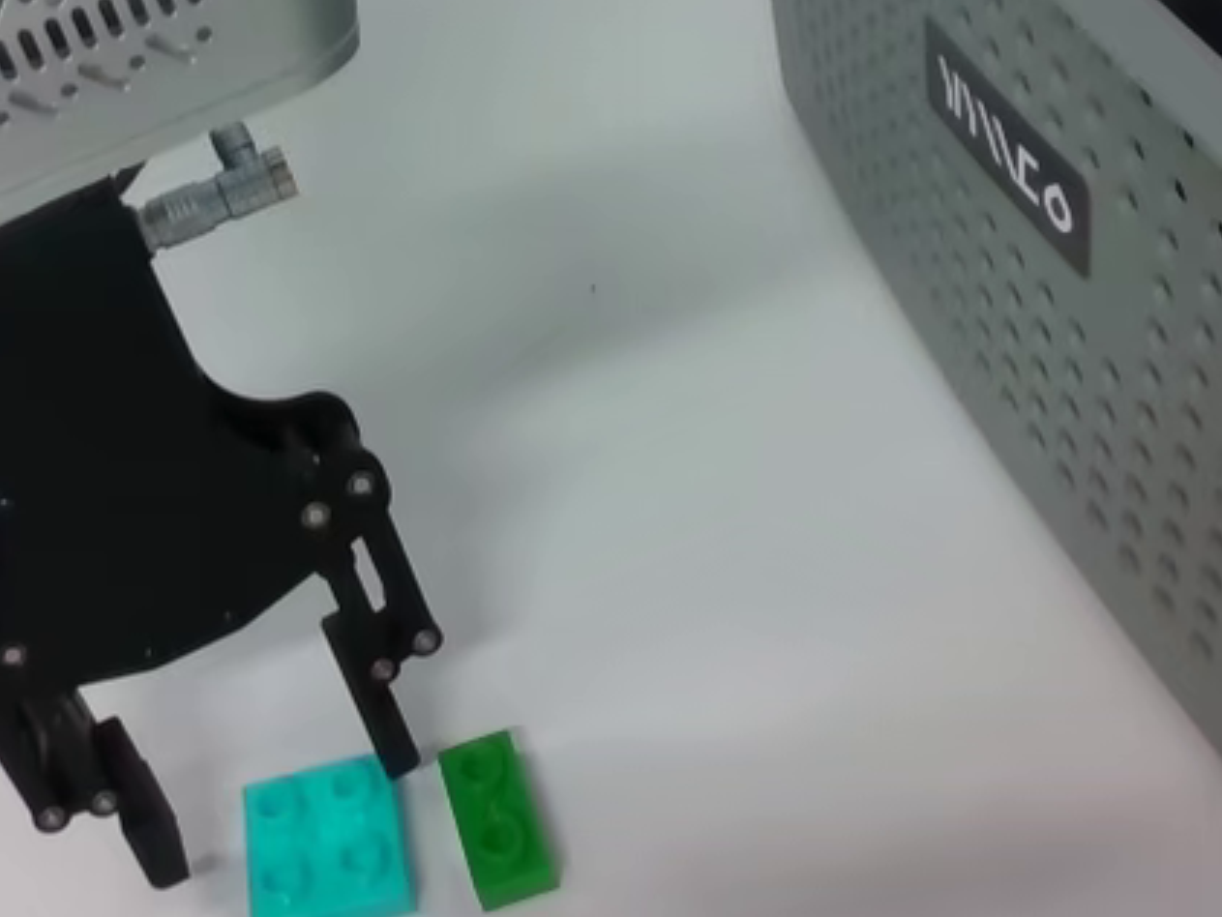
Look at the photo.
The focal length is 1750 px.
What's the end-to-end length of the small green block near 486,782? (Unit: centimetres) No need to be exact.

about 3 centimeters

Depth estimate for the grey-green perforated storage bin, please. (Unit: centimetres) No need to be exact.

about 28 centimeters

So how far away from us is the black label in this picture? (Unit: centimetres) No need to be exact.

about 30 centimeters

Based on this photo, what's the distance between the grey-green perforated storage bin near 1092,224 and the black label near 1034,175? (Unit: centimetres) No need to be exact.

about 2 centimeters

